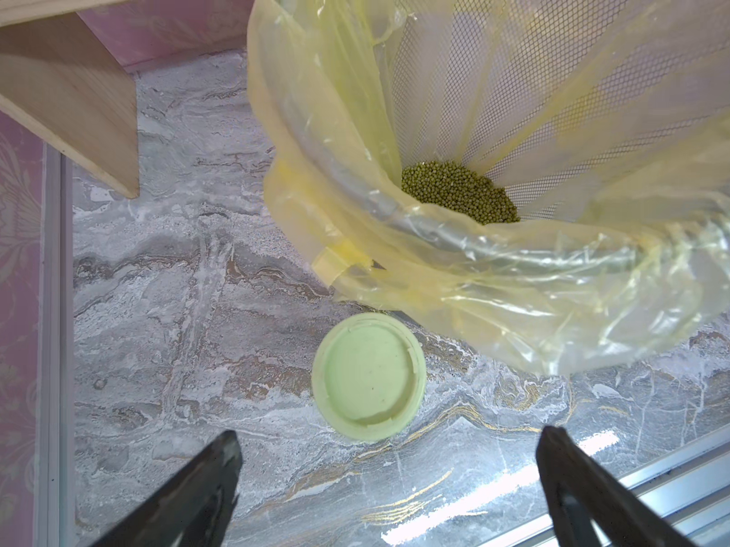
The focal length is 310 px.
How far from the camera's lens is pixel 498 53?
0.24 meters

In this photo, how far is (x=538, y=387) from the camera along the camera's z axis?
12.66 inches

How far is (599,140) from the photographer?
0.706 feet

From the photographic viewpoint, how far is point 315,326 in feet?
1.20

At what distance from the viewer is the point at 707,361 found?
313mm

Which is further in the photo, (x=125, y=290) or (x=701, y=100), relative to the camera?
(x=125, y=290)

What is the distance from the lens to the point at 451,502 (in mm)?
300

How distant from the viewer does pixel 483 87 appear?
0.27 metres

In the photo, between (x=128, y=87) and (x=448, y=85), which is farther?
(x=128, y=87)

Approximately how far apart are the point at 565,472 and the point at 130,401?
425 millimetres

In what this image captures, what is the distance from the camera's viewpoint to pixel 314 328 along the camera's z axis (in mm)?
365

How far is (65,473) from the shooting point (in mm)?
352

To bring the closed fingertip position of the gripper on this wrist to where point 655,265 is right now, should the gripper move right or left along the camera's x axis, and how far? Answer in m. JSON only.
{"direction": "right", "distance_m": 0.099}

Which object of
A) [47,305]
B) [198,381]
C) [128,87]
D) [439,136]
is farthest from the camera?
[128,87]

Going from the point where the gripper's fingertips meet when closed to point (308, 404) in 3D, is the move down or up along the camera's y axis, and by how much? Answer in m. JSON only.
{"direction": "down", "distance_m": 0.083}

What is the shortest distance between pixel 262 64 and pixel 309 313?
272mm

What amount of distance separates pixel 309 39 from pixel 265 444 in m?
0.34

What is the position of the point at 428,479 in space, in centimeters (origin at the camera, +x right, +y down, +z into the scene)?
(6.5, 19.5, 30.8)

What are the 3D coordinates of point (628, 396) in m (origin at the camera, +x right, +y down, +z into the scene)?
(0.285, 0.125, 0.311)

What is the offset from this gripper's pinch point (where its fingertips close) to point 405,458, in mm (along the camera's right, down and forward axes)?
(35, 129, 220)

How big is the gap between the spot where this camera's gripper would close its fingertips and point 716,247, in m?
0.14

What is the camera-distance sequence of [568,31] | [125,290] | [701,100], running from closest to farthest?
1. [701,100]
2. [568,31]
3. [125,290]

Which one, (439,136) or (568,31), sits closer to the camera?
(568,31)

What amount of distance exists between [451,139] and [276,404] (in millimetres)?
335

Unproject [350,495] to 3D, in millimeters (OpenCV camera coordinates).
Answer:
(-13, 207, 311)

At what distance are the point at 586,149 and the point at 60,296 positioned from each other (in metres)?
0.60

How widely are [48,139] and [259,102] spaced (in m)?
0.34
